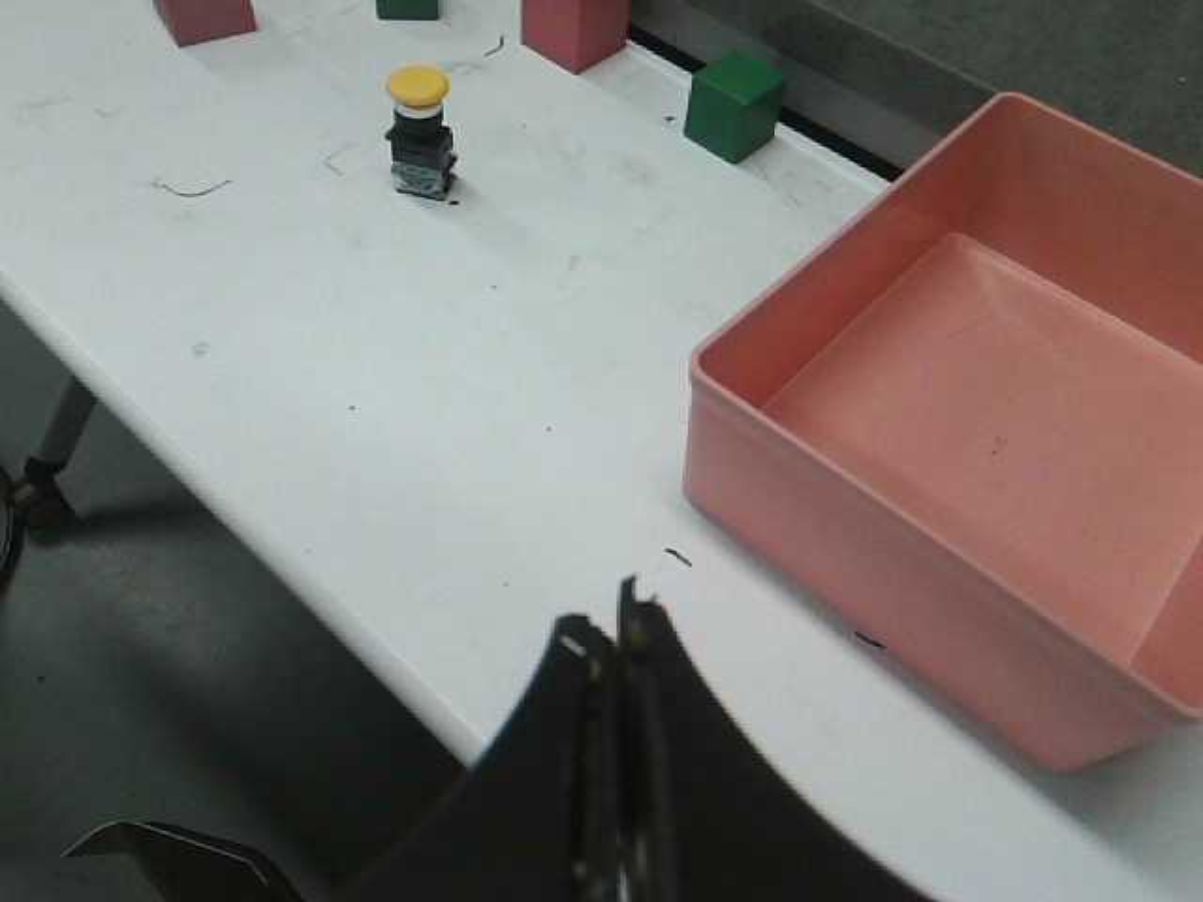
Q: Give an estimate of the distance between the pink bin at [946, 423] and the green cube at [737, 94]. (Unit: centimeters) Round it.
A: Roughly 26 cm in a straight line.
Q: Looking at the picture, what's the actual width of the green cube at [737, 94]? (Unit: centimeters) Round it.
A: 6 cm or so.
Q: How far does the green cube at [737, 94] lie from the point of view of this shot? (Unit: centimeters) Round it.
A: 62 cm, roughly.
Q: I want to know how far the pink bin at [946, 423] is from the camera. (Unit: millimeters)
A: Looks like 522 mm.
